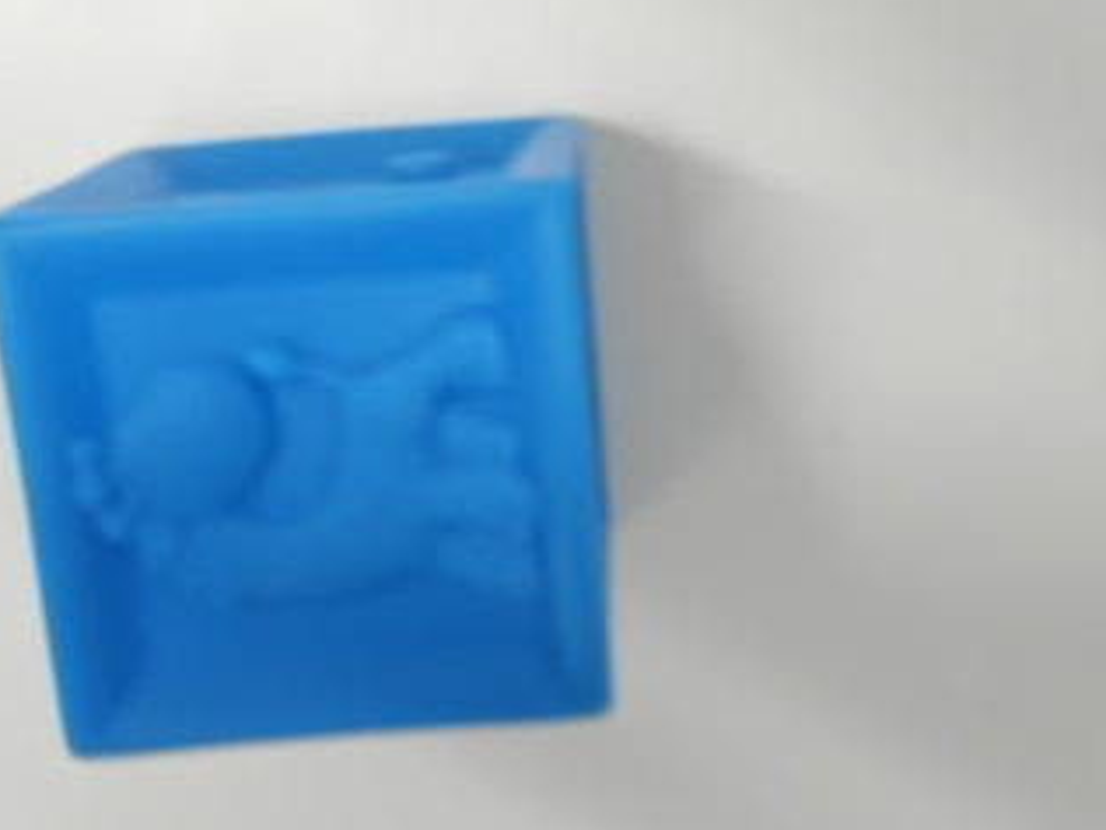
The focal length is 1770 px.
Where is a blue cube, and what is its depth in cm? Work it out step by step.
Location: (306, 362)
Opposite edges: (22, 460), (597, 412)
Apparent size = sqrt((597 - 22)^2 + (460 - 412)^2) = 577 px
Physical size: about 5.6 cm
Distance = focal length * physical size / apparent size = 1770 * 5.6 / 577 = 17.2 cm
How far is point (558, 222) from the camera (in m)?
0.16
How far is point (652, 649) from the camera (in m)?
0.23
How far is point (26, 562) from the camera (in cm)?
22.7
